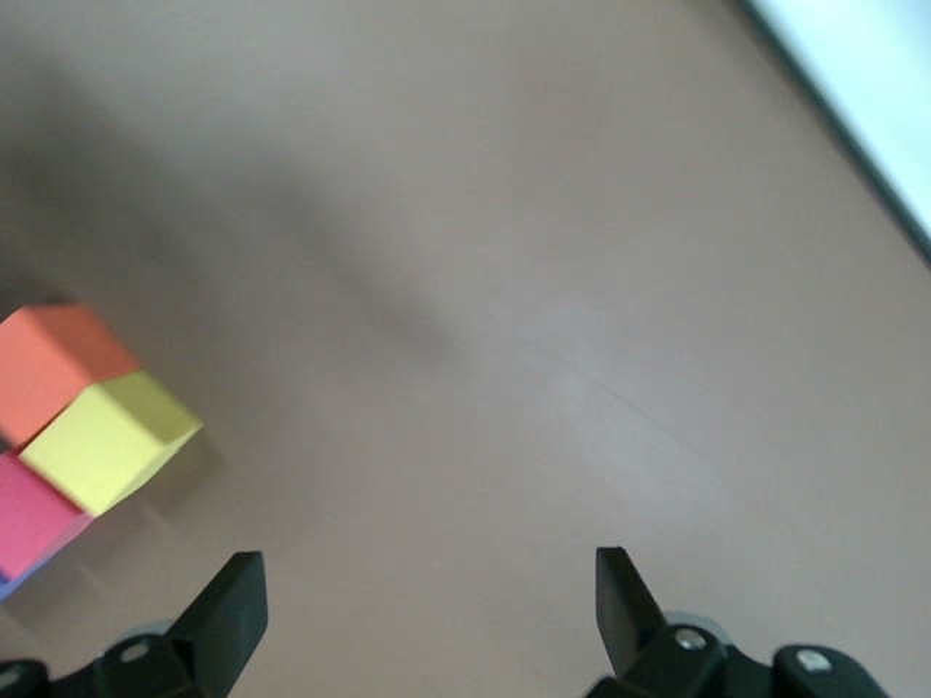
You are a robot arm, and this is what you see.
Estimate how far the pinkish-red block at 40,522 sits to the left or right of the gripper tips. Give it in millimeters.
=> 254 left
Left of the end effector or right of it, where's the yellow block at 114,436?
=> left
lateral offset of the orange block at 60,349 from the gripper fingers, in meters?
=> 0.237 left
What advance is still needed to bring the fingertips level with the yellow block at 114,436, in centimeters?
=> 18.2
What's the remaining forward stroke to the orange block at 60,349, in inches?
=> 7.3
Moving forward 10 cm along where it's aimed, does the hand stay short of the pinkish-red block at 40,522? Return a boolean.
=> true
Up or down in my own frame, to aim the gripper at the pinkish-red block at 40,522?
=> down
